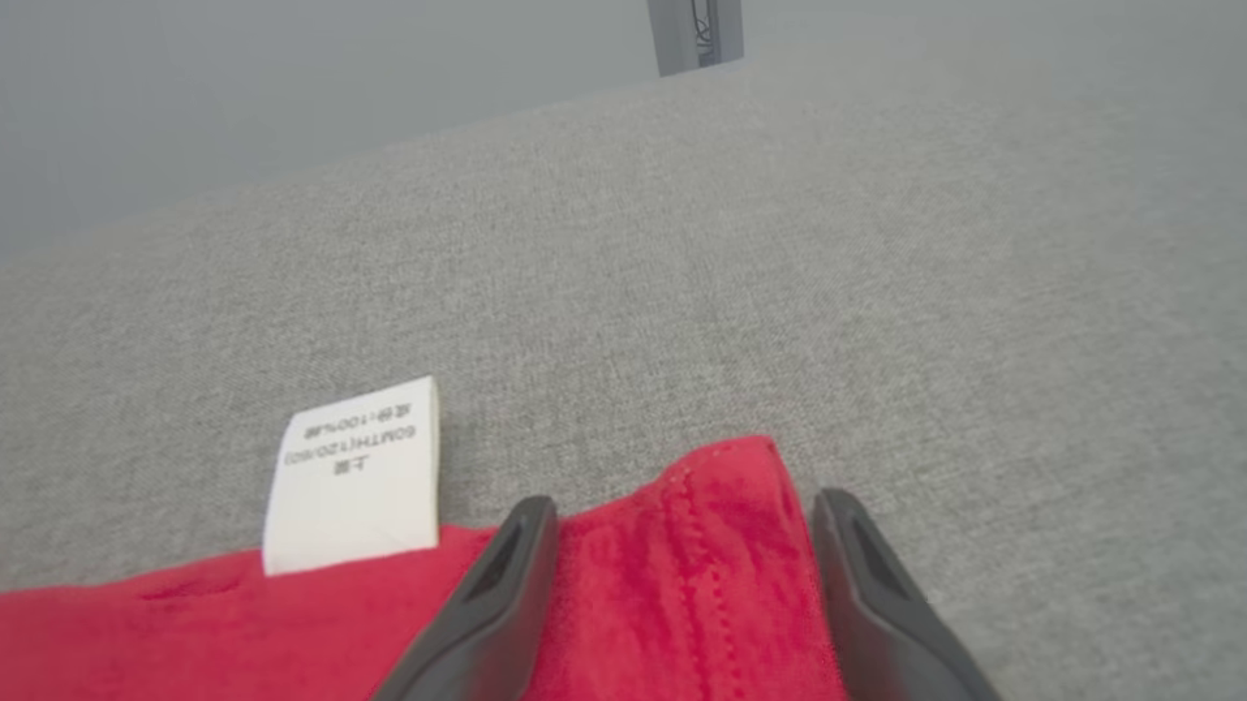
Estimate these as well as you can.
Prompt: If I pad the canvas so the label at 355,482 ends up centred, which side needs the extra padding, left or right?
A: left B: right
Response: A

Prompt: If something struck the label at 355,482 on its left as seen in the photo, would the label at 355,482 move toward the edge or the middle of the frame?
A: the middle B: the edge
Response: A

